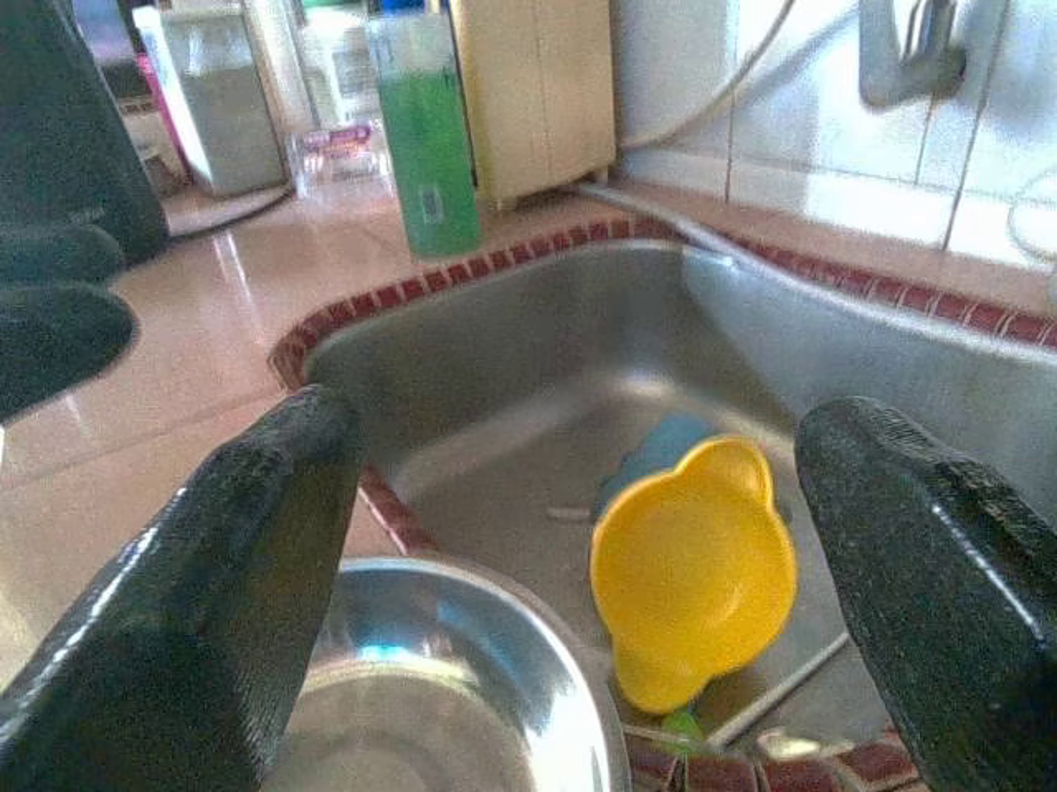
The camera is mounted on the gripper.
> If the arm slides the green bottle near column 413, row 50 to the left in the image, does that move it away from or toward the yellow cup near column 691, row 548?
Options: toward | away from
away from
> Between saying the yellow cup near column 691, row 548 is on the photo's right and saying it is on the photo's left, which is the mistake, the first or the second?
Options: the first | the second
the second
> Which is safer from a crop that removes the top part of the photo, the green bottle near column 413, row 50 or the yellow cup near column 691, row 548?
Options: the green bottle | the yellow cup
the yellow cup
